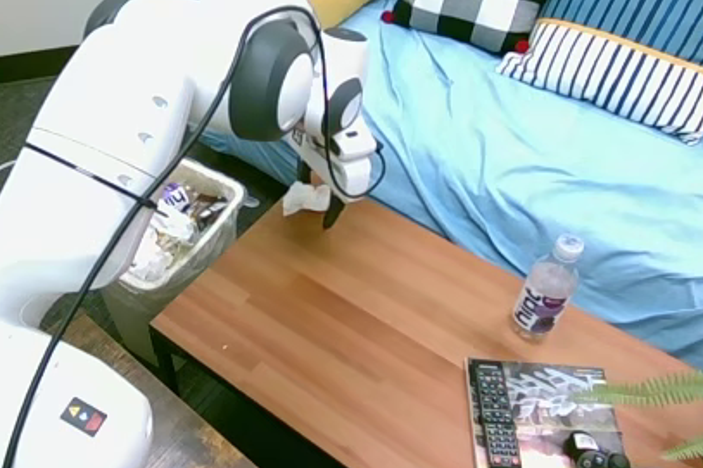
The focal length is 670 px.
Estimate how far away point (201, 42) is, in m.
0.564
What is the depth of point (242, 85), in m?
0.553
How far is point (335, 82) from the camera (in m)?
0.944
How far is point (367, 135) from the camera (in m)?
1.059
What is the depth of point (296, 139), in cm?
118.6
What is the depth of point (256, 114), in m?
0.559
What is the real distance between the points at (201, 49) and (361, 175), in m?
0.547
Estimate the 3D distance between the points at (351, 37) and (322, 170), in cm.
23.9
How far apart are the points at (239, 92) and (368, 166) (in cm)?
54.3
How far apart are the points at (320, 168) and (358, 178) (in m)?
0.093
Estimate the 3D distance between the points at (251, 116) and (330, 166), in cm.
55.5
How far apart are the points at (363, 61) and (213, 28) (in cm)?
47.7
